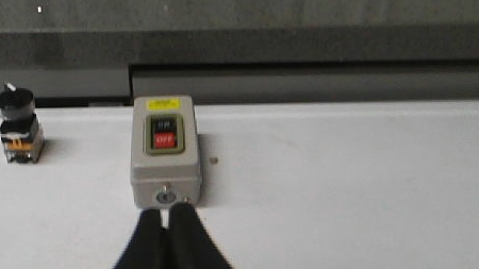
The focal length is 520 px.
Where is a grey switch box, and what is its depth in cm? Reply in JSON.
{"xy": [164, 143], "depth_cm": 44.1}
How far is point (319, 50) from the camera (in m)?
0.528
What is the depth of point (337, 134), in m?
0.530
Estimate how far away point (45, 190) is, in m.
0.473
